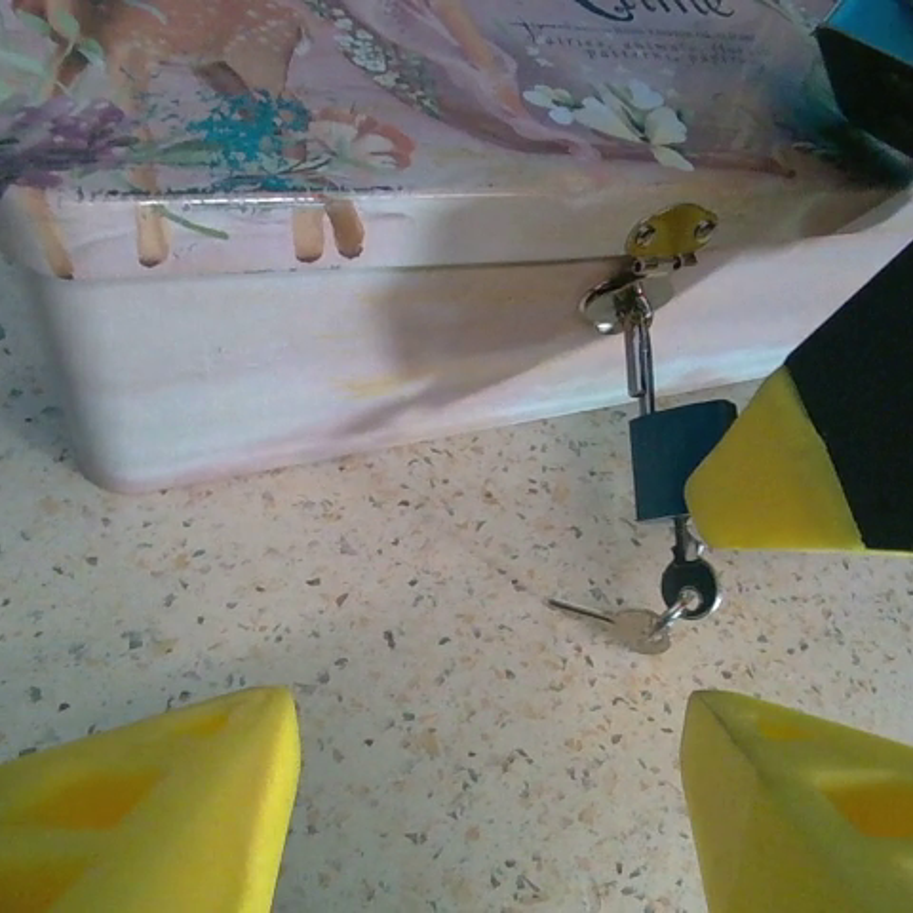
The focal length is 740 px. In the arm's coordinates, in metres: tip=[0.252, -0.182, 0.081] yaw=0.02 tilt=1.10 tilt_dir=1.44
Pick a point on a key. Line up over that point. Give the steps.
Key: at (638, 628)
Going straight down, the gripper lands at: (388, 817)
Offset right in the picture ≈ 0.061 m
Offset up in the picture ≈ 0.047 m
Picture right, in the arm's axes = (cos(yaw), sin(yaw)) = (cos(0.02), sin(0.02)) = (1.000, 0.020)
Picture up, in the arm's axes = (-sin(yaw), cos(yaw)) = (-0.020, 1.000)
Move = offset right × picture right + offset up × picture up = 0.061 × (1.000, 0.020) + 0.047 × (-0.020, 1.000) = (0.060, 0.048) m
New position = tip + move = (0.252, -0.182) + (0.060, 0.048) = (0.312, -0.134) m
Distance to move = √(0.060² + 0.048²) = 0.077 m
Lined up before the move (within 0.02 m)? 0.077 ≥ 0.02, so no
